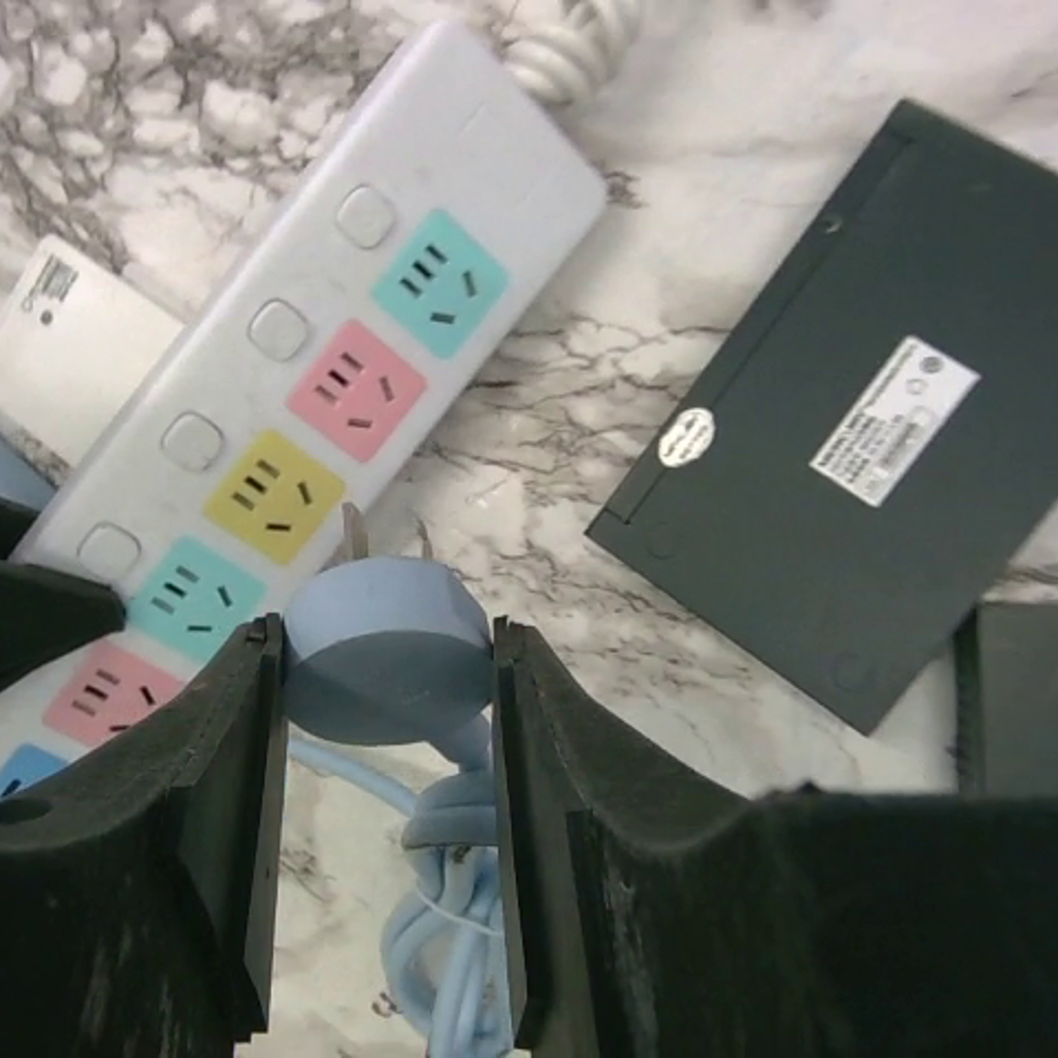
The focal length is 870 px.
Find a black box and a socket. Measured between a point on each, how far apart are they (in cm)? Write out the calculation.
Black box: pixel (860, 406), depth ≈ 24.6 cm
Socket: pixel (318, 406), depth ≈ 25.8 cm
Offset in the image plane ≈ 15.7 cm
Depth offset = 25.8 − 24.6 = 1.2 cm
Distance = √(offset in the image plane² + depth offset²) = √(15.7² + 1.2²) = 15.7 cm
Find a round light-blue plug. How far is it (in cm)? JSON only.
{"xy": [384, 629], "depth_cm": 13.1}
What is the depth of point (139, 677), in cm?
27.4
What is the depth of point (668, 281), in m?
0.29
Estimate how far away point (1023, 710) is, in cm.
22.9
